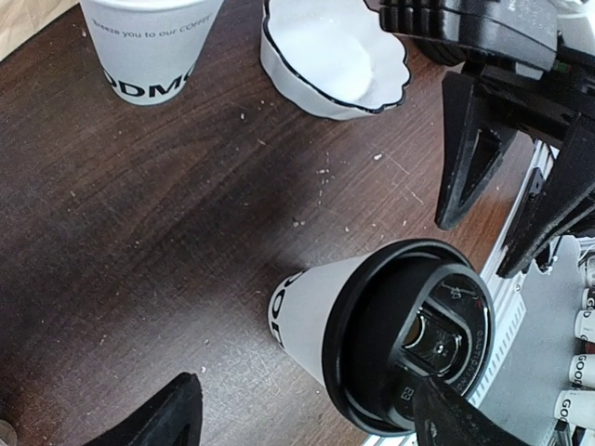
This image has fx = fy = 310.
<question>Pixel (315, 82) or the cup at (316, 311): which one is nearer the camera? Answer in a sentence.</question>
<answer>I'd say the cup at (316, 311).</answer>
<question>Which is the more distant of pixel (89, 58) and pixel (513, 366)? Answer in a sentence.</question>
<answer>The more distant is pixel (513, 366).</answer>
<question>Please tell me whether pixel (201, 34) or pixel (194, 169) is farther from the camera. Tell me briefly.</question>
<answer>Farther: pixel (194, 169)</answer>
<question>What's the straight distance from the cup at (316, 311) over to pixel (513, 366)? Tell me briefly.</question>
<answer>About 38.4 cm, straight-line.</answer>
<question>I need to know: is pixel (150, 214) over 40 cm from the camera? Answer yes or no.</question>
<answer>No.</answer>
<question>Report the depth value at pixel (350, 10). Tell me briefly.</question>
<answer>Roughly 24.5 cm from the viewpoint.</answer>
